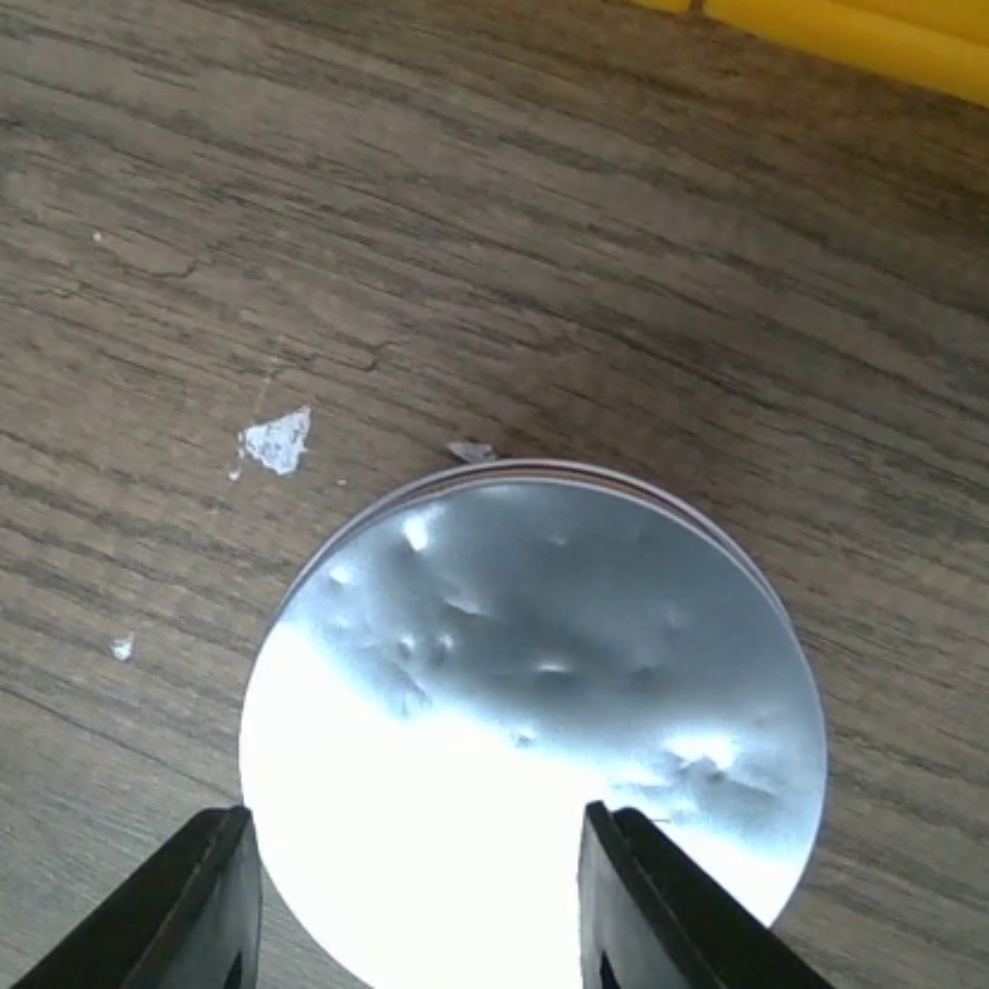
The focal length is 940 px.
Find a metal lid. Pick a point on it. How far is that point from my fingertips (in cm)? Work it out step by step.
Where the fingertips would meet: pixel (416, 864), depth: about 9.5 cm
Metal lid: pixel (526, 641), depth: about 12.9 cm
Ahead = object depth - fingertip depth = 12.9 - 9.5 = 3.4 cm
Right of the fingertips: about 1.6 cm
Down from the fingertips: about -1.9 cm
Straight-line distance = sqrt(ahead^2 + right^2 + down^2) = sqrt(3.4^2 + 1.6^2 + (-1.9)^2) = 4.2 cm
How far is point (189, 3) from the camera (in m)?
0.195
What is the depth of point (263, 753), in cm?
13.5
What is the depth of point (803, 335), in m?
0.186
